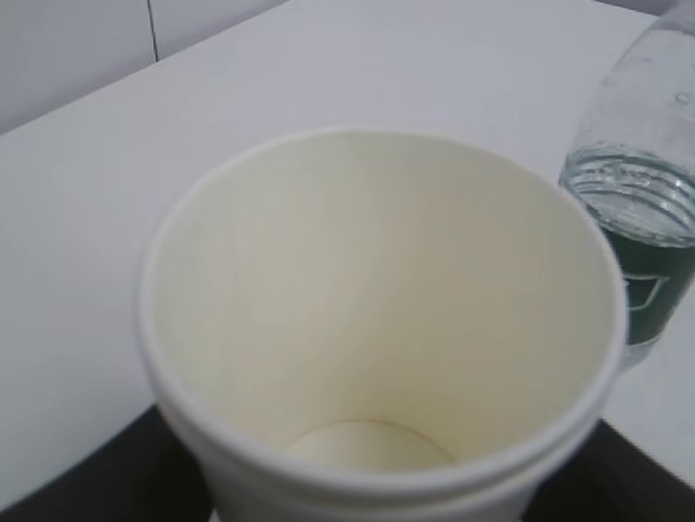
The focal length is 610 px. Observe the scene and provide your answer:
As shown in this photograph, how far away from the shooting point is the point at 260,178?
0.353 feet

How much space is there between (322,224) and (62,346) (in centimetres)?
18.8

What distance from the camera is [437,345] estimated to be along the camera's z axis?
0.442 feet

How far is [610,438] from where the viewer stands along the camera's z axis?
0.303ft

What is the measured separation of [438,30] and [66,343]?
0.43 meters

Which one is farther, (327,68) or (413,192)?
(327,68)

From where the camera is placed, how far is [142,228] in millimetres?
319

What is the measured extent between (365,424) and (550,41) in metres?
0.50

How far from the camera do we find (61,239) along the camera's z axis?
0.31 m

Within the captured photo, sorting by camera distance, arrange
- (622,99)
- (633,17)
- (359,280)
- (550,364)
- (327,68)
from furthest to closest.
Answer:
(633,17) → (327,68) → (622,99) → (359,280) → (550,364)

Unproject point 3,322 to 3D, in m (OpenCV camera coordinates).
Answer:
(-0.147, 0.026, 0.269)

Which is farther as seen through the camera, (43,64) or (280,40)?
(280,40)

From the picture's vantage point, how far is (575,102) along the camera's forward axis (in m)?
0.46

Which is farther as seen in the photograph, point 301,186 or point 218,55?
point 218,55

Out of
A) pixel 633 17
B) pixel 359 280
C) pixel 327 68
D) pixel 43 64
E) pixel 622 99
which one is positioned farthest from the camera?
pixel 633 17

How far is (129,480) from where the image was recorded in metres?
0.08

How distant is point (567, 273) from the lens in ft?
0.31

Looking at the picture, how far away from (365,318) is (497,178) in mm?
48

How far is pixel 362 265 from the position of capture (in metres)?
0.13

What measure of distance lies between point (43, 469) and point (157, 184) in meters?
0.17

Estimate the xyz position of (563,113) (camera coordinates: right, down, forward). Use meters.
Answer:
(0.161, -0.110, 0.446)

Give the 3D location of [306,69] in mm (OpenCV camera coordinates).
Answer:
(-32, -149, 469)
